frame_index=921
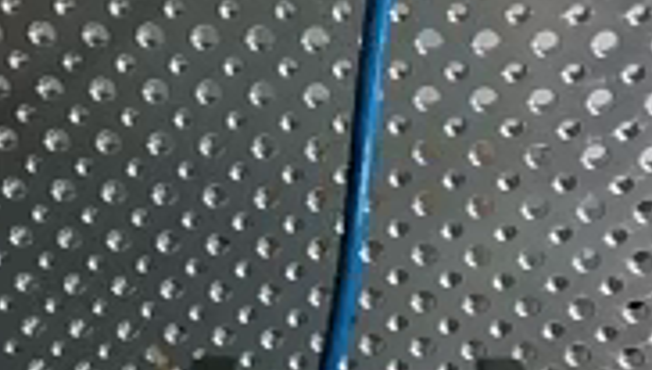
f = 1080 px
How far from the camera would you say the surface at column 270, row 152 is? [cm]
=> 40.4
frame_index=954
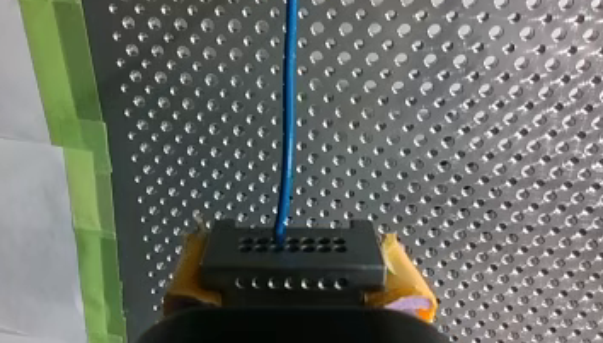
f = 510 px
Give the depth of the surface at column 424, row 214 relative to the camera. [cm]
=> 41.6
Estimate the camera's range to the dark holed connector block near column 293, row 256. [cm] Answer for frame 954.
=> 11.8
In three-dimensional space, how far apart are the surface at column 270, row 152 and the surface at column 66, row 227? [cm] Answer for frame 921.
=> 8.9
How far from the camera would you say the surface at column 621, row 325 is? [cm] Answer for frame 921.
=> 40.6
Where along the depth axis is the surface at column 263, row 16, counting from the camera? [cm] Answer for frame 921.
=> 38.6
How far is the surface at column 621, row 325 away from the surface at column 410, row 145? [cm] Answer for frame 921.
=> 10.7
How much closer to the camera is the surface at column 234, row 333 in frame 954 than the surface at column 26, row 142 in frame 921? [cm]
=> 33.6
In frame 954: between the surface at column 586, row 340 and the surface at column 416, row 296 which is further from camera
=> surface at column 586, row 340
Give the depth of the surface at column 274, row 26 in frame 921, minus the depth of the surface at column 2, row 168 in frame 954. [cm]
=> -6.5
